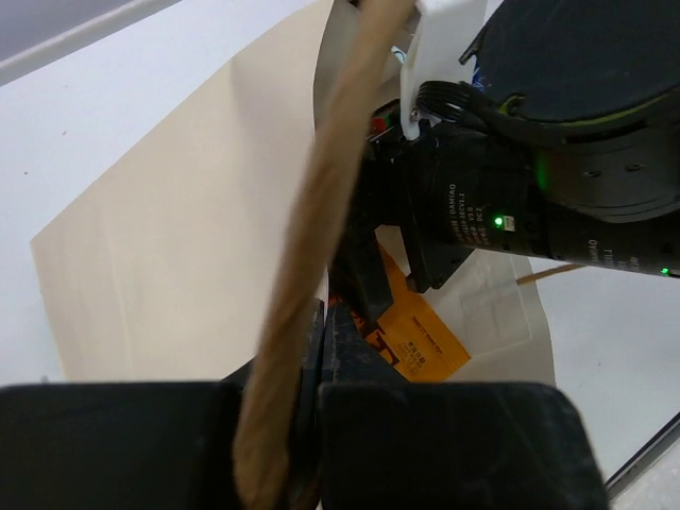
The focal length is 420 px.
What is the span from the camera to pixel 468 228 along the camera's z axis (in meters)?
0.187

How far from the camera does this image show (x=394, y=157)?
188mm

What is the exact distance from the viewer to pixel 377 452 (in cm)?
3.0

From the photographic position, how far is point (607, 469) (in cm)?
38.0

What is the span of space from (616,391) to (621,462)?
6.4 cm

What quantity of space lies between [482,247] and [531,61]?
0.315ft

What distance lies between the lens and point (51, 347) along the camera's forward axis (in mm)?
386

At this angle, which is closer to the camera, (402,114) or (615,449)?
(402,114)

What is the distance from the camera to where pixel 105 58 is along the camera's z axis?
18.69 inches

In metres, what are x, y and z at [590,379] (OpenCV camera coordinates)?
(0.242, 0.116, 0.403)

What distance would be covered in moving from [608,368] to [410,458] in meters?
0.467

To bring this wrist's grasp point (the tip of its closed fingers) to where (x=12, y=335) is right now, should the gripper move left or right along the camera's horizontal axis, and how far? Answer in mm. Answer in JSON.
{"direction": "left", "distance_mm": 305}

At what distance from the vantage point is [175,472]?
0.029 meters

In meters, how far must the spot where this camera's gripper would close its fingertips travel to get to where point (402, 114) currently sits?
0.091

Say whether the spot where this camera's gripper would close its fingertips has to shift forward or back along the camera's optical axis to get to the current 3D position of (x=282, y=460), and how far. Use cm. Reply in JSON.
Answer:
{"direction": "back", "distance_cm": 9.4}

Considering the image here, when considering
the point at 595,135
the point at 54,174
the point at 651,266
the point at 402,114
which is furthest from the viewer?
the point at 54,174

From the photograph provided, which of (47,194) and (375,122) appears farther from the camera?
(47,194)

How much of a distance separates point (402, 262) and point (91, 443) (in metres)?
0.226

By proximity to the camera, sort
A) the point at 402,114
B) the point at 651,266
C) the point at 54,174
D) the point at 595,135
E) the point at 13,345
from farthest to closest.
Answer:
the point at 54,174 > the point at 13,345 > the point at 402,114 > the point at 651,266 > the point at 595,135

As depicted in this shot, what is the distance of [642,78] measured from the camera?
90 mm

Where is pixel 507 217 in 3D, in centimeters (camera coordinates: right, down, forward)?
(6.8, -1.8, 17.2)

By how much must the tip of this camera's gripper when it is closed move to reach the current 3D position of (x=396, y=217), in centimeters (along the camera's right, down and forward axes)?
(3.3, -3.8, 5.9)

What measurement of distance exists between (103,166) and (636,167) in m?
0.474

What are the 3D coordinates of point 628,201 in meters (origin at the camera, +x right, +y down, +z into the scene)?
(0.082, -0.017, 0.118)

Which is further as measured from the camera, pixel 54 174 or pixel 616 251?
pixel 54 174

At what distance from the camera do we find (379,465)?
2.9cm

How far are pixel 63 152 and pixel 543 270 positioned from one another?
521 millimetres
